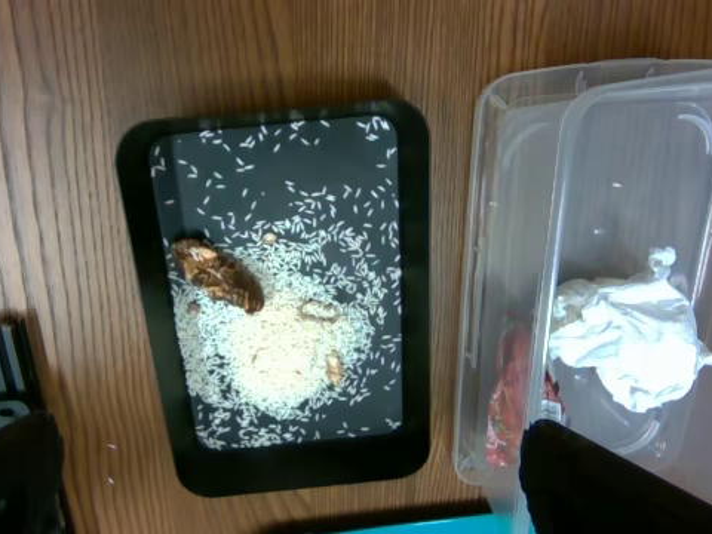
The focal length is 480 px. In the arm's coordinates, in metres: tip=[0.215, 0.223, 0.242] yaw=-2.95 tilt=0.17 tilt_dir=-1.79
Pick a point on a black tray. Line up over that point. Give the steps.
Black tray: at (324, 462)
Spot straight below the gripper: (270, 211)
Gap right in the image ≈ 0.043 m
Gap up in the image ≈ -0.206 m
Image right, in the arm's axes = (cos(yaw), sin(yaw)) = (cos(-2.95), sin(-2.95)) = (-0.982, -0.190)
Image up, in the arm's axes = (-sin(yaw), cos(yaw)) = (0.190, -0.982)
Move = gap right · image right + gap up · image up = 0.043 · (-0.982, -0.190) + (-0.206) · (0.190, -0.982) = (-0.081, 0.194) m
Goal = tip + move = (0.215, 0.223) + (-0.081, 0.194) = (0.134, 0.417) m
Distance to move = √((-0.081)² + 0.194²) = 0.210 m
Already lined up (within 0.02 m)? 0.210 ≥ 0.02, so no
